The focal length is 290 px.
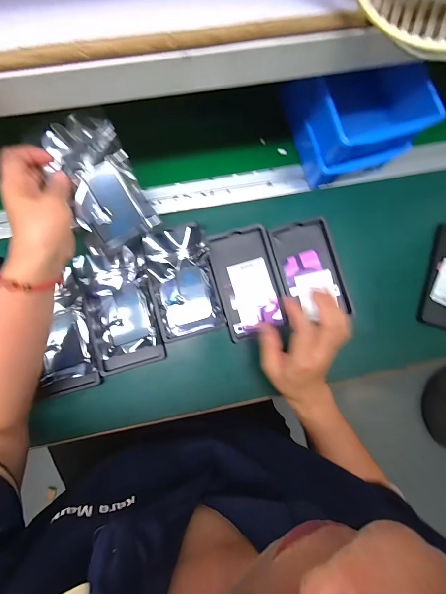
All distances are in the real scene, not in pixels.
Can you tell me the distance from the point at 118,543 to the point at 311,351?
237 mm

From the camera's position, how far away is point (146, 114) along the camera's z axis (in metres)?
0.48

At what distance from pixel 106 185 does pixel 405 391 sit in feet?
4.30

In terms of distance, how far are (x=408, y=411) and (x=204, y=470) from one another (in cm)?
123.0

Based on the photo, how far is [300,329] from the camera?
1.066 ft

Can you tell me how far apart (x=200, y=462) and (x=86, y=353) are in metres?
0.22

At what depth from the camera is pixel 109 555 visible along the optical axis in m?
0.17

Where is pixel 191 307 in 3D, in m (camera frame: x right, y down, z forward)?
(-0.045, 0.015, 0.424)

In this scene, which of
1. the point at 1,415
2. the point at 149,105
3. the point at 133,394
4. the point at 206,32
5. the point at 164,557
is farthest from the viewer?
the point at 149,105

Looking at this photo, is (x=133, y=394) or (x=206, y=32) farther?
(x=133, y=394)

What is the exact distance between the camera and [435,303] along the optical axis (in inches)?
17.71

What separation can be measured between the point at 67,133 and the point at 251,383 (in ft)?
1.27

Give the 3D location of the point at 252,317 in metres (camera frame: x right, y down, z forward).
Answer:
(0.044, 0.030, 0.433)

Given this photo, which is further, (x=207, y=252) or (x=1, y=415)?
(x=207, y=252)

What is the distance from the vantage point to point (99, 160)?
33.1cm

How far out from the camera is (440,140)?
2.425 ft

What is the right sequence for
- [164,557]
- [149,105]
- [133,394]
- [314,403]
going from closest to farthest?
[164,557] → [314,403] → [133,394] → [149,105]

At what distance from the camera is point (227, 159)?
507 mm

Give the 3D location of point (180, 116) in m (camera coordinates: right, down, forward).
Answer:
(-0.071, -0.300, 0.487)

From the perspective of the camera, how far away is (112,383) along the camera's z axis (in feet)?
1.34

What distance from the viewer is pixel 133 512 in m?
0.20

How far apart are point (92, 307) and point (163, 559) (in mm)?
316

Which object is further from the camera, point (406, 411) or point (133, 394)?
point (406, 411)
